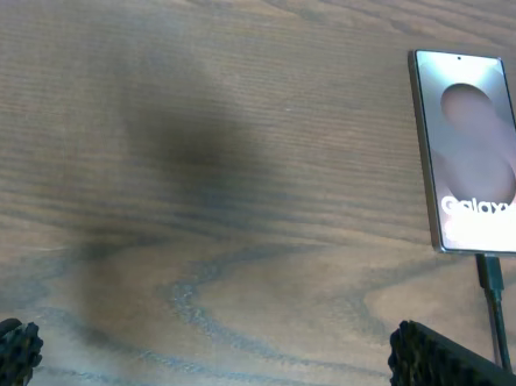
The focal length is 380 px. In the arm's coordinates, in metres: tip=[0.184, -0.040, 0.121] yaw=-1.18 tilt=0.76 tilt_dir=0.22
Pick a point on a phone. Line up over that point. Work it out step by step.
Phone: pixel (480, 202)
Spot straight below the gripper: (176, 332)
Offset right in the image: about 0.215 m
Offset up in the image: about 0.089 m
Image right, in the arm's axes = (cos(yaw), sin(yaw)) = (cos(-1.18), sin(-1.18)) = (0.381, -0.925)
Image up, in the arm's axes = (-sin(yaw), cos(yaw)) = (0.925, 0.381)
Move = offset right * image right + offset up * image up = 0.215 * (0.381, -0.925) + 0.089 * (0.925, 0.381) = (0.164, -0.165) m
New position = tip + move = (0.184, -0.040) + (0.164, -0.165) = (0.348, -0.205) m
Distance to move = sqrt(0.164^2 + (-0.165)^2) = 0.233 m
Lined up to begin with (within 0.02 m)? 0.233 >= 0.02, so no
